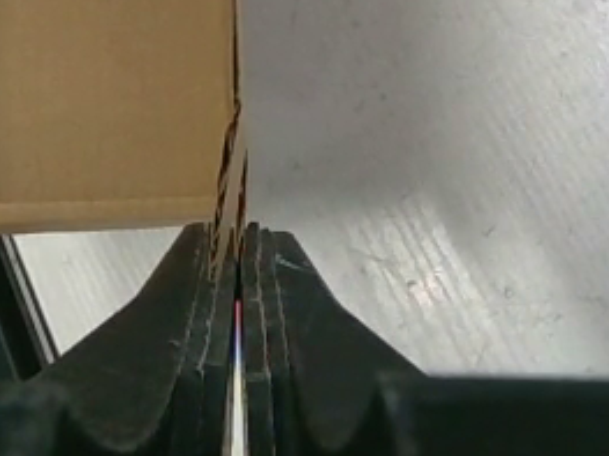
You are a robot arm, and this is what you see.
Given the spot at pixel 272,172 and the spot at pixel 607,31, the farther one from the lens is the spot at pixel 272,172.
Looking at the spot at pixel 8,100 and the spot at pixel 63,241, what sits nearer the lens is the spot at pixel 8,100.
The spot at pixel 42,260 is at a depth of thirty-one centimetres.
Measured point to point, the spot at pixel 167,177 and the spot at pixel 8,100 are five centimetres apart.
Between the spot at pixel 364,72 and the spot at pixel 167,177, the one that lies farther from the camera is the spot at pixel 364,72.
